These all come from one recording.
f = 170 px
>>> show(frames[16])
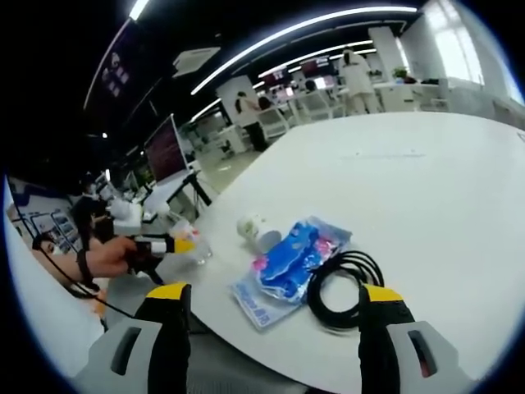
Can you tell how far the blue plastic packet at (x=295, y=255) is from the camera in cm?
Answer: 26.8
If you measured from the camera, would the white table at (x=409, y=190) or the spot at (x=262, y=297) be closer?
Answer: spot at (x=262, y=297)
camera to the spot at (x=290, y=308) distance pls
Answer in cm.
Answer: 22.1
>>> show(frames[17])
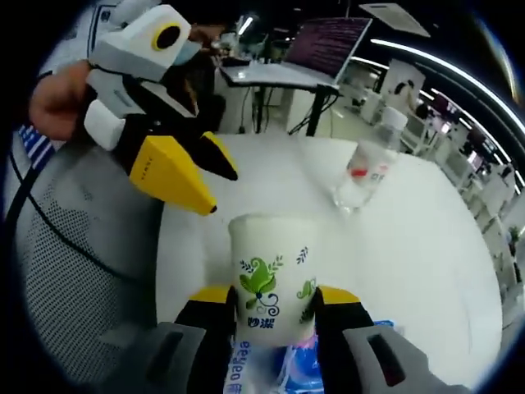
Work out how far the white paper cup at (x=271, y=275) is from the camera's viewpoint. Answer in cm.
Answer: 8.5
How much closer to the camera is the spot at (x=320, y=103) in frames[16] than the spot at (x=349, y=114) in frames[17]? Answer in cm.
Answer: 71.4
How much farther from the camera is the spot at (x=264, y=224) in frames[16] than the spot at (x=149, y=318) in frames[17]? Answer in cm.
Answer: 20.3
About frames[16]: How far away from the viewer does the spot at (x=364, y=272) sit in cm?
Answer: 21.5
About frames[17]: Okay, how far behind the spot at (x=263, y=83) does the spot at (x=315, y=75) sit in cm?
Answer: 6.4
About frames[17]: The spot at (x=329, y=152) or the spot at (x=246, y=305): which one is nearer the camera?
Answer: spot at (x=246, y=305)
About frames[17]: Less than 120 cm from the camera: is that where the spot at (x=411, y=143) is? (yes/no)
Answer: no
